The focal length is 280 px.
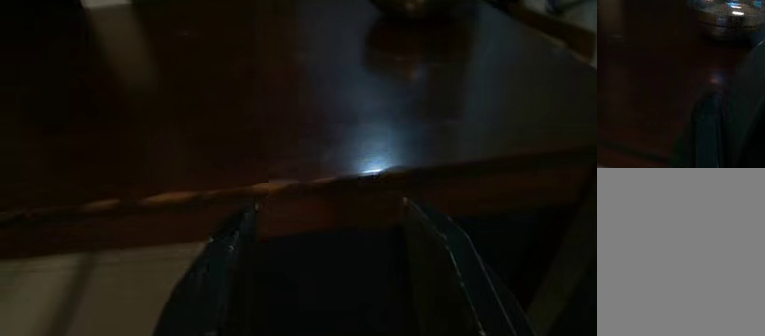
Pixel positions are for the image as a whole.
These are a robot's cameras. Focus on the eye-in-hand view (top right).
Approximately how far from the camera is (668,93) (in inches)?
15.60

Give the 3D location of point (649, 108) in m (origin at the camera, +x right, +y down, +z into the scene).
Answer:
(-0.040, 0.030, 0.365)

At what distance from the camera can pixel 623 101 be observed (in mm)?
377

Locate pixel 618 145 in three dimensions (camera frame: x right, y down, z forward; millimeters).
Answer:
(-68, 66, 315)

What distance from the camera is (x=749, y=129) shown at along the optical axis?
0.067 meters

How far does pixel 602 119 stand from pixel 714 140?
0.956ft

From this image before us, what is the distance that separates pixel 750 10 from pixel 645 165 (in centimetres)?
40.1

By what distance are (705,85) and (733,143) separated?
348 mm

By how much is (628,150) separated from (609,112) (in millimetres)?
68

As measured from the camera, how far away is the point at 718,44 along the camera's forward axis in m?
0.546

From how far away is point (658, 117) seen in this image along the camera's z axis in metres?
0.350

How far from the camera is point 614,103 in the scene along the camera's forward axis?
374 mm

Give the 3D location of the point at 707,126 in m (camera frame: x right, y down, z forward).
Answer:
(0.007, 0.012, 0.080)

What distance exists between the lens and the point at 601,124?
340 mm

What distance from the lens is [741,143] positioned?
0.068m

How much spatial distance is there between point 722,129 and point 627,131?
0.870 ft

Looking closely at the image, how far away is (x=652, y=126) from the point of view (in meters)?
0.337
